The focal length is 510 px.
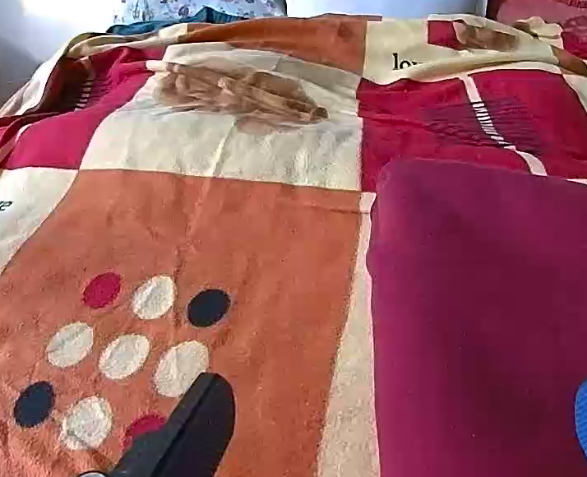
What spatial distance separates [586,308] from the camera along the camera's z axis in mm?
201

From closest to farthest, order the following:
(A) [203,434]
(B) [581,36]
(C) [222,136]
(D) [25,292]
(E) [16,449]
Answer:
(A) [203,434] < (E) [16,449] < (D) [25,292] < (C) [222,136] < (B) [581,36]

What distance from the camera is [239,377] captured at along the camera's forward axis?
27.4cm

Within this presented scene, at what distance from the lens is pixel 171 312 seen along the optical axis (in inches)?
12.62

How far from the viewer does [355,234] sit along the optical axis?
352 millimetres

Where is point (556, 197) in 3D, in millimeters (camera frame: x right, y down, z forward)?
(144, -23, 252)

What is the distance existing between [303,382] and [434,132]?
0.897 feet

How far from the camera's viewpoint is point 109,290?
335 millimetres

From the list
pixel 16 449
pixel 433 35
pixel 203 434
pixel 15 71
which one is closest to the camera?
pixel 203 434

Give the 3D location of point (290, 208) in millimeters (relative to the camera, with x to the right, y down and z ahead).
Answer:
(-2, -22, 376)

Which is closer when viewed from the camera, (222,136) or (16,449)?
(16,449)

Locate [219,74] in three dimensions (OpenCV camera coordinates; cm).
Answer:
(-8.5, -17.3, 52.0)

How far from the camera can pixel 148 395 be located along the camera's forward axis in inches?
10.50

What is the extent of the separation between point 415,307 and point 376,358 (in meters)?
0.029

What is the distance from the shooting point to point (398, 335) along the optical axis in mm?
213

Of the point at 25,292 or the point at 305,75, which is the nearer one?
the point at 25,292

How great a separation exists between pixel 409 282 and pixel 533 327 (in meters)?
0.061

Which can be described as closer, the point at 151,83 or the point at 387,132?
the point at 387,132

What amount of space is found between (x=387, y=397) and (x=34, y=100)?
59.5cm

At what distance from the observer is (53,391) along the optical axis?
26.9 centimetres

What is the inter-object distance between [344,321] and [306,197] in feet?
0.375

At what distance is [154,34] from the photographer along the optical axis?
0.677m

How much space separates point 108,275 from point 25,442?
13.7cm
